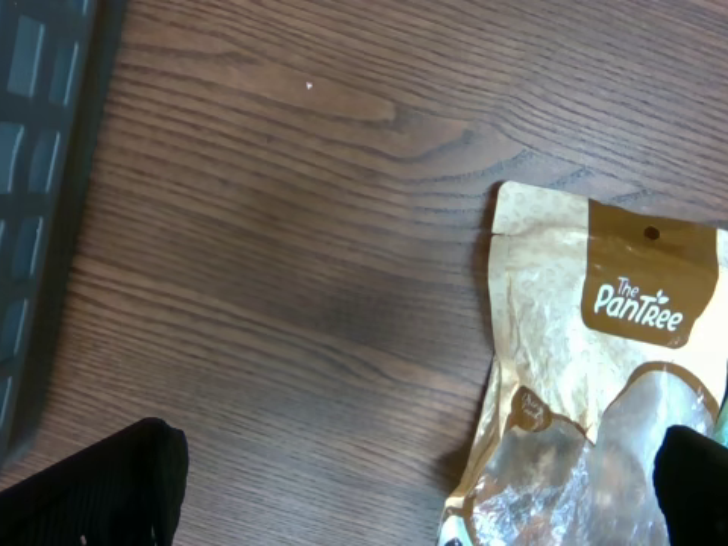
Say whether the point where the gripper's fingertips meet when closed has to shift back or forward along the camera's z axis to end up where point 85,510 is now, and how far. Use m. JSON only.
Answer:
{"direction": "back", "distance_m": 0.019}

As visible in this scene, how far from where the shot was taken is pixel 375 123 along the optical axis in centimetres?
24.6

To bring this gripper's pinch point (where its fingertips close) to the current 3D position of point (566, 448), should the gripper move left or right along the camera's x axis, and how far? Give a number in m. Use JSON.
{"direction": "right", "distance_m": 0.085}

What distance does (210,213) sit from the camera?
0.261m

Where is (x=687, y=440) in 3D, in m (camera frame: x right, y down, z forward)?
(0.057, 0.029, 0.080)

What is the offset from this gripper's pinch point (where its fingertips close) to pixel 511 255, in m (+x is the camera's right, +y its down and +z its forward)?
(0.059, -0.042, 0.127)

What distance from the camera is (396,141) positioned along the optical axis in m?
0.246

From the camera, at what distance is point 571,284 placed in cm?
21.2

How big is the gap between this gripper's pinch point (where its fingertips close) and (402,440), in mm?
184

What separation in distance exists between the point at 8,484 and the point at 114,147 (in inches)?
7.90

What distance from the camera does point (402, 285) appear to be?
0.256 m

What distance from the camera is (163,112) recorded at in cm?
25.6

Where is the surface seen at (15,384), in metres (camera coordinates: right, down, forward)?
(-0.158, 0.051, 0.240)

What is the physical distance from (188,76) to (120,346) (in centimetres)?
14.6

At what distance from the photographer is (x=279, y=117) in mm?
250

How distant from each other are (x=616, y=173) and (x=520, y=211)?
0.058 m

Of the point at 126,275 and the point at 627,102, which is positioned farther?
the point at 126,275

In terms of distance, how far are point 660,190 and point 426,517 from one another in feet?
0.714

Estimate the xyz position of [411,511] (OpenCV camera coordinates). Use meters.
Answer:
(0.027, 0.135, 0.275)

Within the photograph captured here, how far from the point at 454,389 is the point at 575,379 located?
0.069 metres

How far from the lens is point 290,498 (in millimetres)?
281

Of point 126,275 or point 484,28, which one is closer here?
point 484,28

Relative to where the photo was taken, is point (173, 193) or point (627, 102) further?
point (173, 193)

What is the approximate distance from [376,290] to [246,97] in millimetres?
116

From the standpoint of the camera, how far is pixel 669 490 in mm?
85
